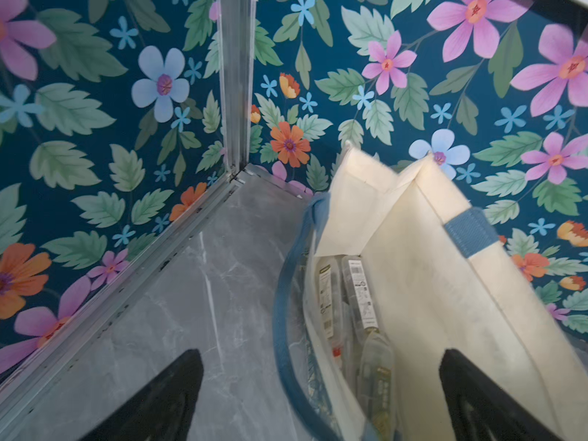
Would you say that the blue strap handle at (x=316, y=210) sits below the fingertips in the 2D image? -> no
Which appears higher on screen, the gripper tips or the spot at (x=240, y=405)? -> the gripper tips
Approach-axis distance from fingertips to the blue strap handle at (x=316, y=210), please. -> 4.8 inches
